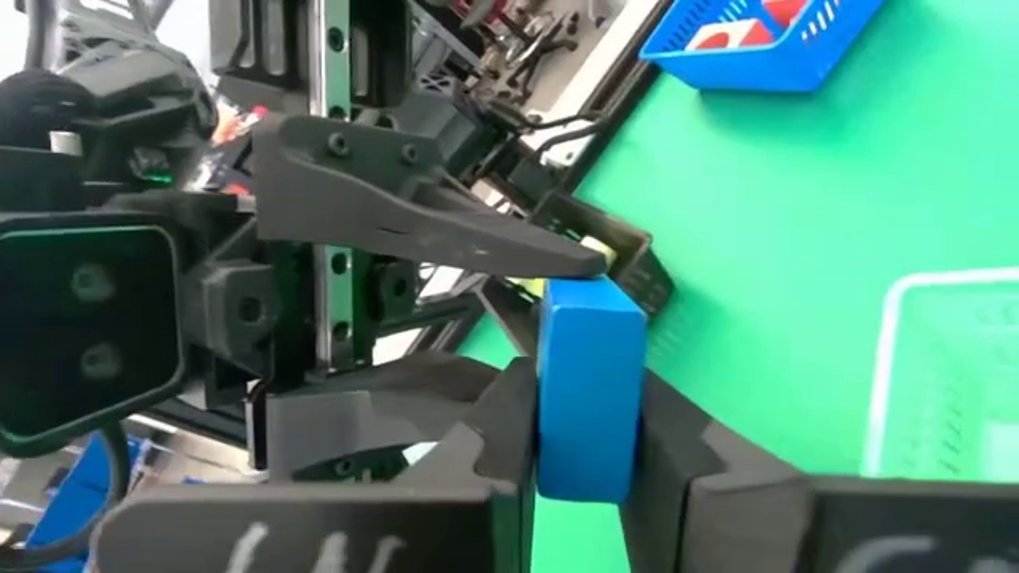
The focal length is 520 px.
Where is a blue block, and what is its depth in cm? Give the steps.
Position in the image: (593, 341)
Edge pixels: (539, 386), (641, 391)
Size in pixels = sqrt((641 - 539)^2 + (391 - 386)^2) = 102 px
Physical size ≈ 1.5 cm
Depth = focal length * physical size / size in pixels = 520 * 1.5 / 102 = 7.6 cm
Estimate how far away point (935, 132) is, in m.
0.26
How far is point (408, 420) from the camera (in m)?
0.13
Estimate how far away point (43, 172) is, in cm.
12.6
